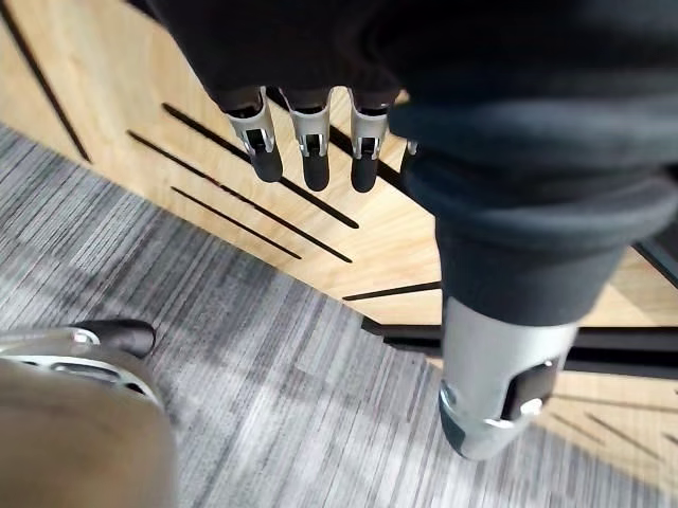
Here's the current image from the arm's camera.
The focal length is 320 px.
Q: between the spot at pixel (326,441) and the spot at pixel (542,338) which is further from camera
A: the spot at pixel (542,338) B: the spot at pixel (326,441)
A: B
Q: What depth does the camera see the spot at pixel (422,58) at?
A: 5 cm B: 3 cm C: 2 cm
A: A
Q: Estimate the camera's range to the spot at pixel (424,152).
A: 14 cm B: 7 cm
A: B
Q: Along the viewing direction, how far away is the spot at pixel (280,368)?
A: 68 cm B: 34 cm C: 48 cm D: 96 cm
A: A
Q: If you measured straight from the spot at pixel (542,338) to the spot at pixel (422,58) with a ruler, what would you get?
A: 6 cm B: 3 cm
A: A
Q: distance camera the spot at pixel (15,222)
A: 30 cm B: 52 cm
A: B
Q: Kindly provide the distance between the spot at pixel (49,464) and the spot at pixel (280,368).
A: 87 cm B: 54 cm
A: B
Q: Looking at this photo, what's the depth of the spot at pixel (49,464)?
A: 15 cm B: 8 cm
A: A
